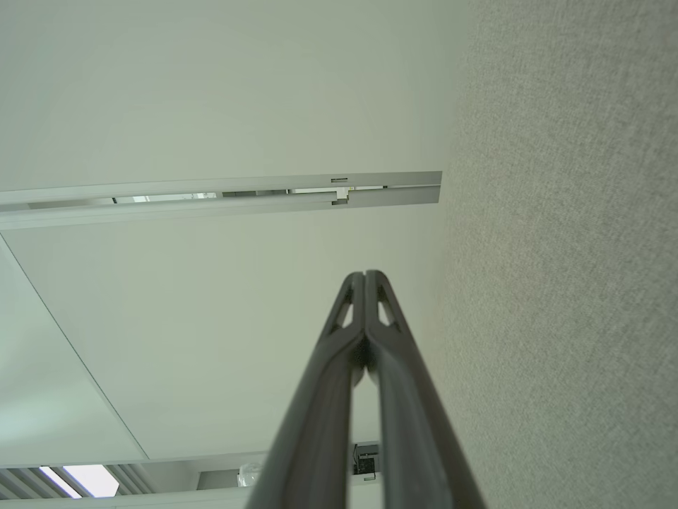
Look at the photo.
Tell me the distance from the viewpoint to point (485, 97). Roughly is fine.
I'd say 29 cm.
Tell me the distance from the viewpoint to point (456, 263). Roughly is fine.
I'd say 37 cm.
Tell me the distance from the viewpoint to point (422, 228). Roughly is fine.
I'd say 81 cm.
Tell me the distance from the viewpoint to point (254, 352). Roughly is fine.
I'd say 102 cm.
Tell me the distance from the viewpoint to point (495, 448). Roughly is fine.
I'd say 29 cm.
Tell me the distance from the viewpoint to point (296, 240). Roughly is fine.
I'd say 82 cm.
